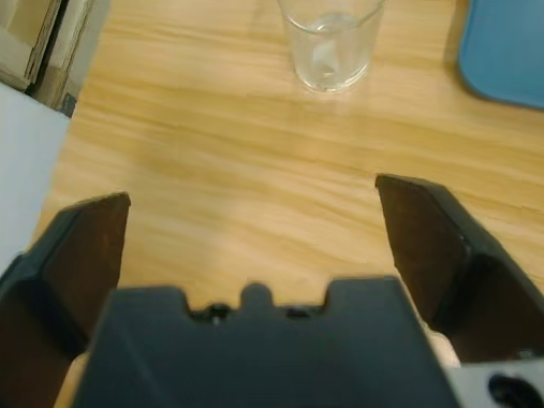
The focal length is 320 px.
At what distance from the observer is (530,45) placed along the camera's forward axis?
10.32 inches

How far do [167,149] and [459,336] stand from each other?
0.289 metres

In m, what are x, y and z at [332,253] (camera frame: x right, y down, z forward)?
(0.050, 0.042, 0.269)

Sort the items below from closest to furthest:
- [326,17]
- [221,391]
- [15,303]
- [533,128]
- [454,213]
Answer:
[221,391] → [15,303] → [454,213] → [533,128] → [326,17]

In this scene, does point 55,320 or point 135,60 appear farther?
point 135,60

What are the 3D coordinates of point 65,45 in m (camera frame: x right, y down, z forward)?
(-0.341, -0.262, 0.515)

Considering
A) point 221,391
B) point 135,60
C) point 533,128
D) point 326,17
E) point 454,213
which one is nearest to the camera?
point 221,391

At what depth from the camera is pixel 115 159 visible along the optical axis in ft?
1.060

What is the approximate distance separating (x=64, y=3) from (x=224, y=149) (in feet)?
1.597

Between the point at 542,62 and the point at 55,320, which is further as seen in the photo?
the point at 542,62

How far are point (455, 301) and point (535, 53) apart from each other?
27.7 cm

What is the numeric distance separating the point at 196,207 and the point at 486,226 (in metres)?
0.240

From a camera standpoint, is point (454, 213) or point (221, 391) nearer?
point (221, 391)

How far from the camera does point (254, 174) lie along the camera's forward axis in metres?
0.293

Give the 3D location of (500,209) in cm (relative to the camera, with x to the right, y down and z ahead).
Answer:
(17.2, 0.5, 24.9)

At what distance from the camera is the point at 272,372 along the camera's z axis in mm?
45

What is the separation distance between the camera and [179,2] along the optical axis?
1.096 feet

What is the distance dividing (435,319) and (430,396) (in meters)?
0.054

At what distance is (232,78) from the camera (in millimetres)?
311

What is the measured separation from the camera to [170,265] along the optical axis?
0.976 ft

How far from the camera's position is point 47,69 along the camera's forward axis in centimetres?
51.8

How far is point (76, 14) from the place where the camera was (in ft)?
1.702

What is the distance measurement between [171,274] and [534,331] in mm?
279
